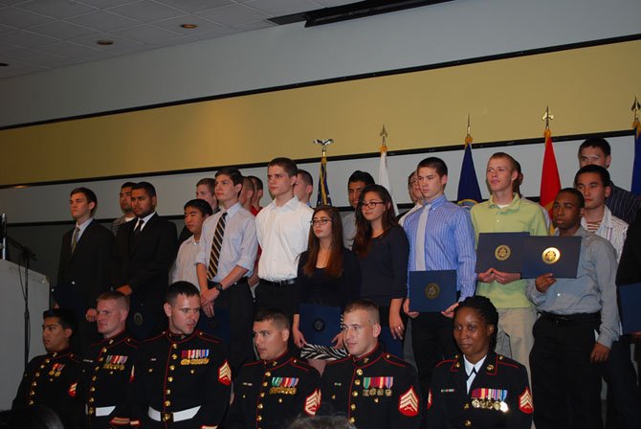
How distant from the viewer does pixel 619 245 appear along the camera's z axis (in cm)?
462

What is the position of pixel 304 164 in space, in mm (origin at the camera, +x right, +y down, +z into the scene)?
(-155, -493, 7422)

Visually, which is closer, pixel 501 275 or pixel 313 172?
pixel 501 275

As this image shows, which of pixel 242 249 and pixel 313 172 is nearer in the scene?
pixel 242 249

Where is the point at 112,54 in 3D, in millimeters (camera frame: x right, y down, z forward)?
(-2384, -1836, 8664)

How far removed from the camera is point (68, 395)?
4.75 metres

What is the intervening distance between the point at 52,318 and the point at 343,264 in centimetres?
196

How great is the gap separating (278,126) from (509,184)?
3399 mm

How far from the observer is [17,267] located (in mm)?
7012

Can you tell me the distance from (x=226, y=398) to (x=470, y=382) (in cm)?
140

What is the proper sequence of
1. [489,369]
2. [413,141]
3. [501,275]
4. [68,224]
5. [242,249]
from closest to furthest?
[489,369] → [501,275] → [242,249] → [413,141] → [68,224]

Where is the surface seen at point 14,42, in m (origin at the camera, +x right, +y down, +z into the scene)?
(-3.30, -1.85, 8.16)

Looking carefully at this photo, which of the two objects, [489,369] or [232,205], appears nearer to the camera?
[489,369]

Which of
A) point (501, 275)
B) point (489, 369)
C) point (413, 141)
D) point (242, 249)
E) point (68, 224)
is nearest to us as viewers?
point (489, 369)

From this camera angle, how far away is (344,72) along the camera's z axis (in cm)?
720

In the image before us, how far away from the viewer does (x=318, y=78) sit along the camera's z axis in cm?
738

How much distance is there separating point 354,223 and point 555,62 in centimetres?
210

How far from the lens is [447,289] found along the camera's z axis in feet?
14.3

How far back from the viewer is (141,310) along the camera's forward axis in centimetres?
585

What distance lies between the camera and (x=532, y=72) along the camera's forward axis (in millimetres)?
6191

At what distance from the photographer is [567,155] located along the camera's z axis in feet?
19.7

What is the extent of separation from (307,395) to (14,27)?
5453mm

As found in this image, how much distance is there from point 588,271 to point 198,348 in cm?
231
